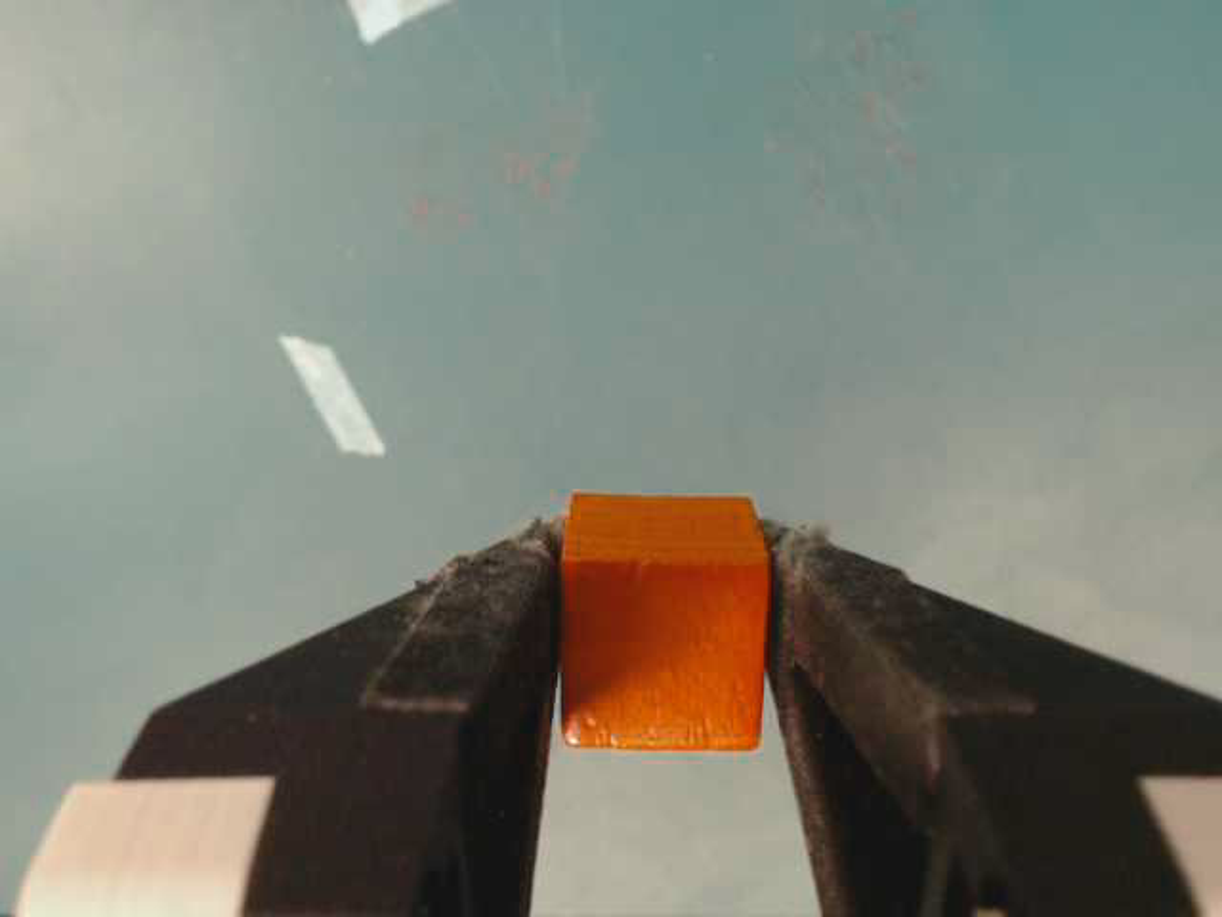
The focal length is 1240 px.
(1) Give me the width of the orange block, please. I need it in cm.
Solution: Approx. 2.1 cm
